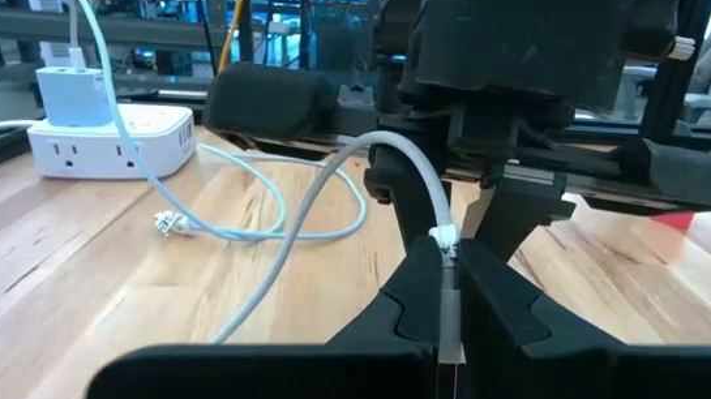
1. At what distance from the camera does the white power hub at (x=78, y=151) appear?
329 mm
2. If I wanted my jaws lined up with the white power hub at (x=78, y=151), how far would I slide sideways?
273 mm to the left
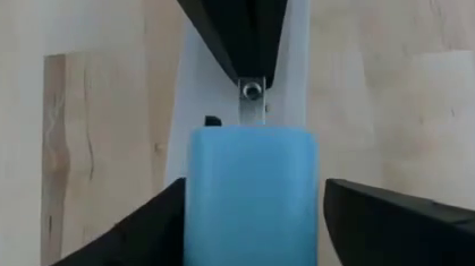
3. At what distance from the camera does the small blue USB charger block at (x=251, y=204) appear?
78 mm
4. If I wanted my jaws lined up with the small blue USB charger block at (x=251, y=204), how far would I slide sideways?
5 mm to the left
